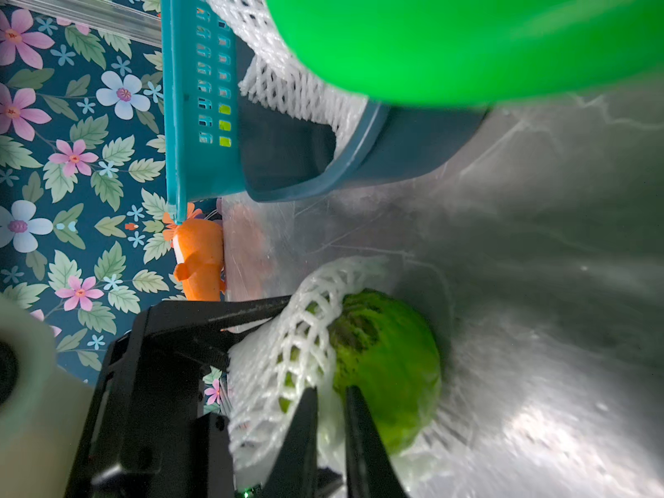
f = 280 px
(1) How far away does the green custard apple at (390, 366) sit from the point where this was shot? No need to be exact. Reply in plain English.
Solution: The camera sees the green custard apple at (390, 366) at a depth of 11 cm.
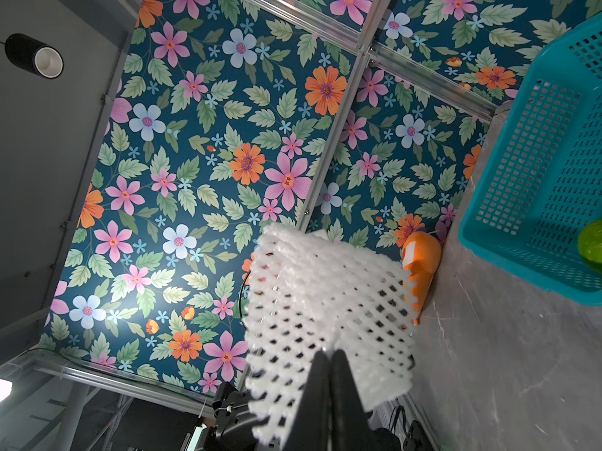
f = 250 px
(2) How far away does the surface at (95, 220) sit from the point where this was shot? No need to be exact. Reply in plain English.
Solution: The camera sees the surface at (95, 220) at a depth of 71 cm.
